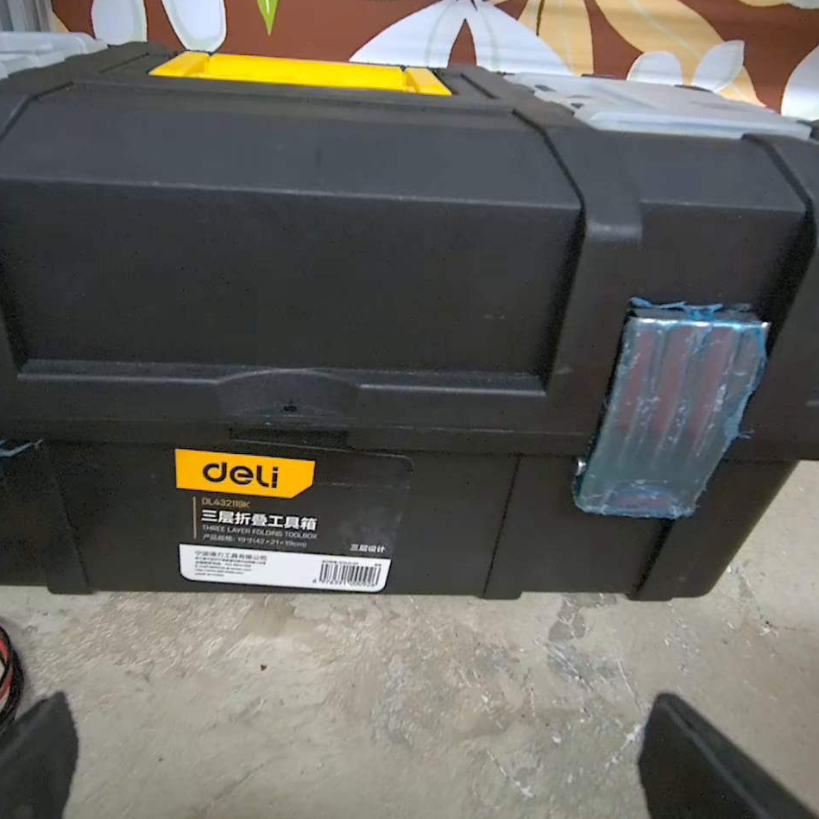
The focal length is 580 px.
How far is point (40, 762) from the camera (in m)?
0.086
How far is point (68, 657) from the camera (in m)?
0.227
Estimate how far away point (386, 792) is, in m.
0.196
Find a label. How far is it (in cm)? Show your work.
Location: (292, 512)
Edge pixels: (182, 510), (398, 524)
Apparent span = √((398 - 182)² + (524 - 510)²) = 216 px
True span ≈ 8.2 cm
Distance = focal length · true span / apparent span = 580 · 8.2 / 216 = 22.0 cm
